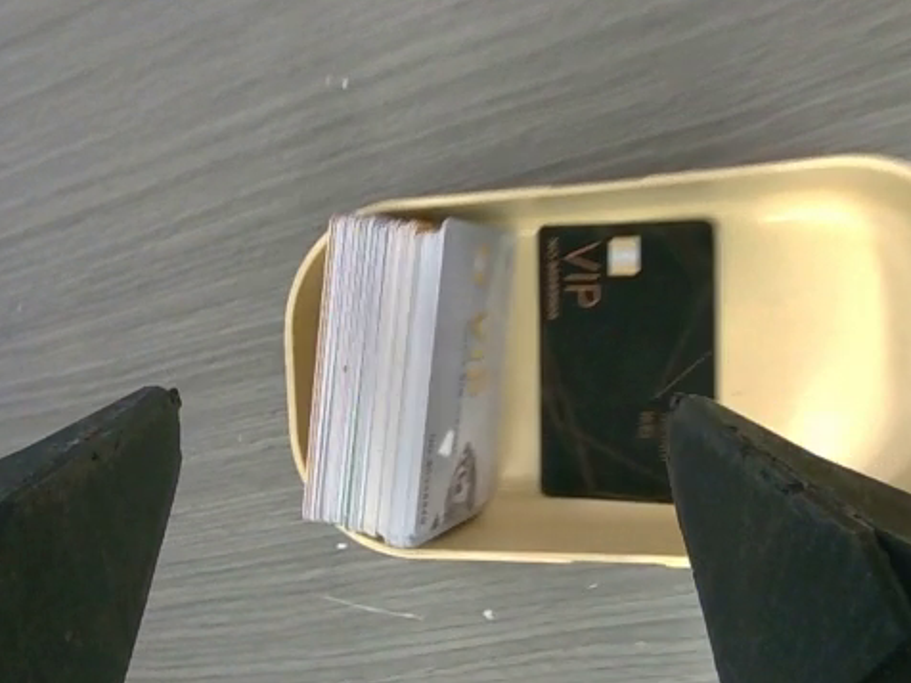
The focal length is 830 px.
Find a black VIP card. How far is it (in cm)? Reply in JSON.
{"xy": [624, 274], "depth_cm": 25.5}
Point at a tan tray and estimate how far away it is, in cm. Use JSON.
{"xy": [873, 360], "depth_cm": 23.4}
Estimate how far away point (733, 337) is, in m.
0.246
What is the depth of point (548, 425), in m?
0.263
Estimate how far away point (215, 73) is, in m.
0.306
